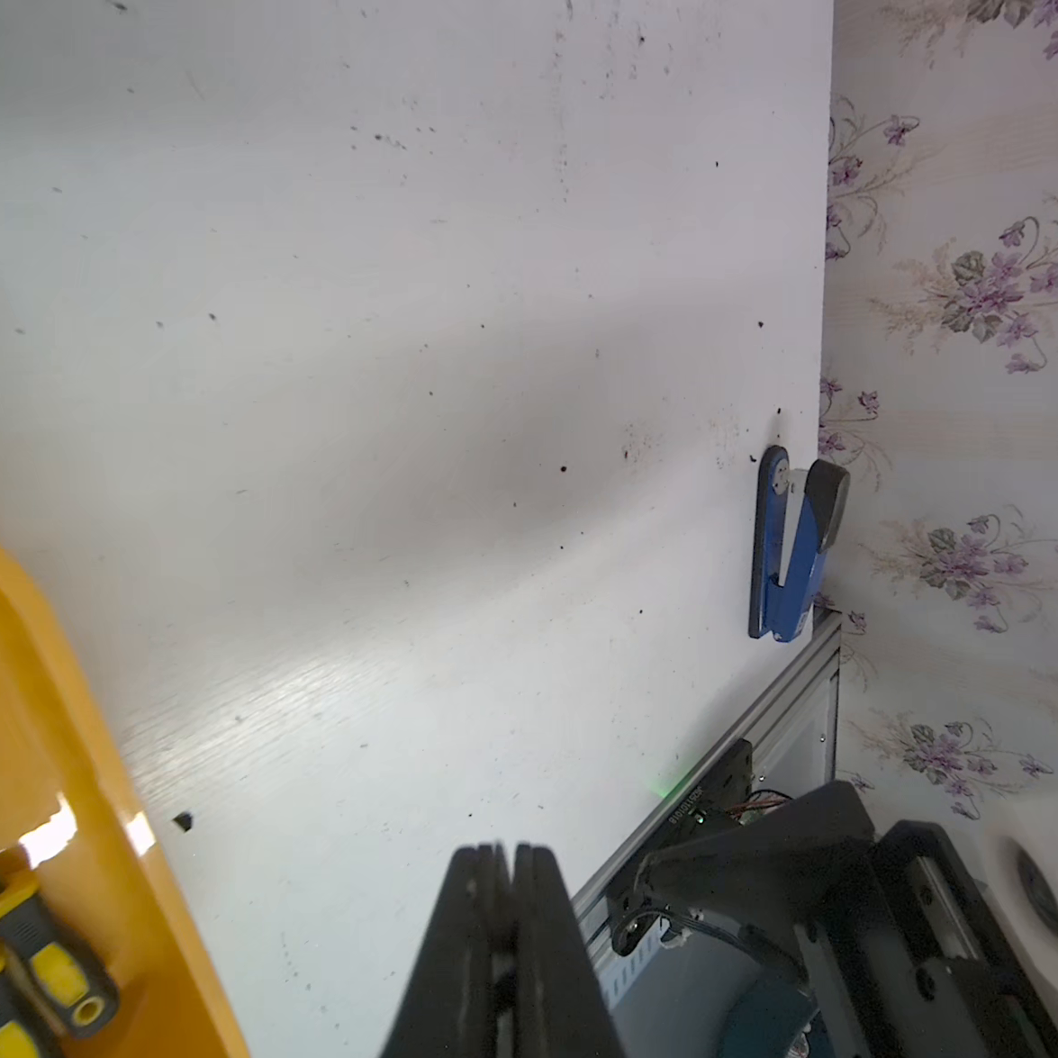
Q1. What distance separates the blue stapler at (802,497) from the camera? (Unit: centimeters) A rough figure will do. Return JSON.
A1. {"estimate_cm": 49}

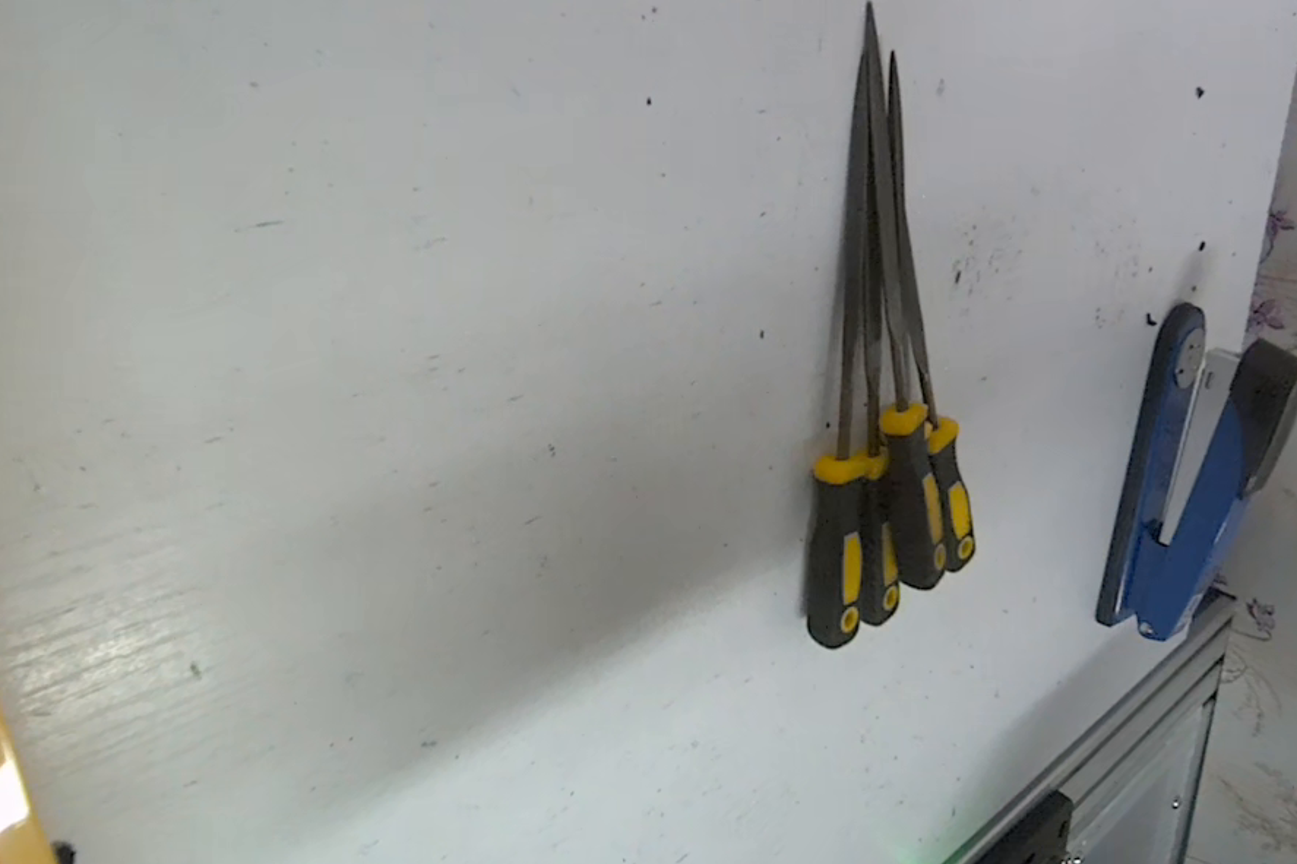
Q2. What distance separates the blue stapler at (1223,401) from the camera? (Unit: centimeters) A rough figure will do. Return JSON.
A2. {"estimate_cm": 47}

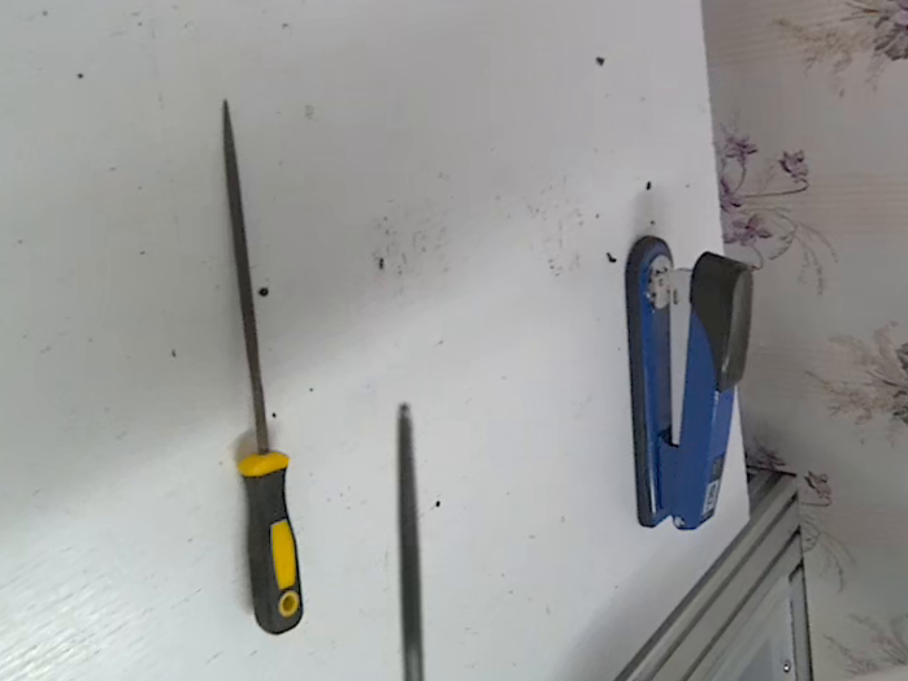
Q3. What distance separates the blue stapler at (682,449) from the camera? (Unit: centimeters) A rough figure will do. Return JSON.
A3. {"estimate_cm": 49}

